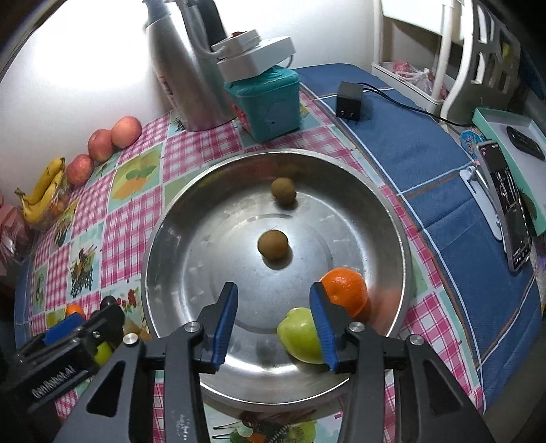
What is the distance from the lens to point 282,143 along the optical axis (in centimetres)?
25.0

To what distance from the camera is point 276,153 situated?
0.647ft

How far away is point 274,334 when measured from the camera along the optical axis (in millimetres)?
157

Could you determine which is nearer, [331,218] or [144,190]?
[331,218]

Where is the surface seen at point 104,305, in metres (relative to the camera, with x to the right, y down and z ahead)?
(-0.190, 0.081, 0.171)

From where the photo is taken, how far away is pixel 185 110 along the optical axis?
0.865 feet

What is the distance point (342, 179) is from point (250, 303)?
138mm

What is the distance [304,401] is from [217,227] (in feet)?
0.573

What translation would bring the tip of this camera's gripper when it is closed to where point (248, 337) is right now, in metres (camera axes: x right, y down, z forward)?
(-0.021, 0.050, 0.030)

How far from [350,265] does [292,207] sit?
8.0 centimetres

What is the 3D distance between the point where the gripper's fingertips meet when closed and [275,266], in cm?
5.5

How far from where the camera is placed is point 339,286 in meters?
0.135

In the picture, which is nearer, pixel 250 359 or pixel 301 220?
pixel 250 359

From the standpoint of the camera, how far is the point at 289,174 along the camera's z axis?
20.5 centimetres

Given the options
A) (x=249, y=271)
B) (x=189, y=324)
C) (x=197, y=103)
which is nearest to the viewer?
(x=189, y=324)

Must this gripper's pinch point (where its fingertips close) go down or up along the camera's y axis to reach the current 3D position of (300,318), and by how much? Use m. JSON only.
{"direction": "down", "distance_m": 0.019}

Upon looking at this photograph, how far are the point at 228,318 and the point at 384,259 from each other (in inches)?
5.11

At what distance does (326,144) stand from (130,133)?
1.227ft

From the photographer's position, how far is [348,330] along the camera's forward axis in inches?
2.84

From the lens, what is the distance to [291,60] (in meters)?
0.344

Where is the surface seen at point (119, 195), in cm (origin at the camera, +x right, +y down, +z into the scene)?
(-24.6, -6.4, 26.7)

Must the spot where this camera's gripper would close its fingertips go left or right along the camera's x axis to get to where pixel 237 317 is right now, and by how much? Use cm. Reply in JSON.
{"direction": "left", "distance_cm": 3.1}

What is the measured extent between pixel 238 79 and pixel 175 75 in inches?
4.57

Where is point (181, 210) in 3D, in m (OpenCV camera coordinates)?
(-0.092, -0.024, 0.197)

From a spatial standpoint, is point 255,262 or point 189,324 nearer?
point 189,324

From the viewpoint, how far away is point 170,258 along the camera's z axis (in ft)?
0.615

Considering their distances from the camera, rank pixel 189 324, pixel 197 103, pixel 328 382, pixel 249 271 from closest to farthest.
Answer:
pixel 189 324
pixel 328 382
pixel 249 271
pixel 197 103
